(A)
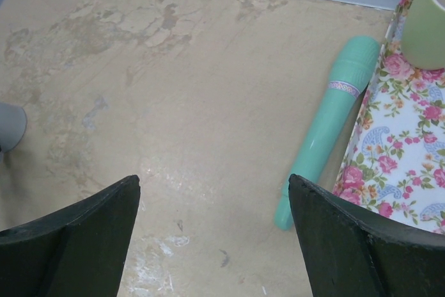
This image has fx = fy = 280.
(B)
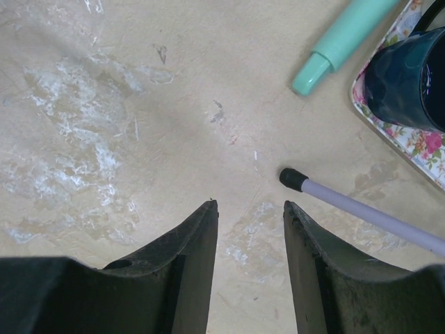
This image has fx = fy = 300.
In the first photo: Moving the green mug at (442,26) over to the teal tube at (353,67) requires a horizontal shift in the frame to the left.
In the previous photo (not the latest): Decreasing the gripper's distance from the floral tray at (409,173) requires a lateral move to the right.
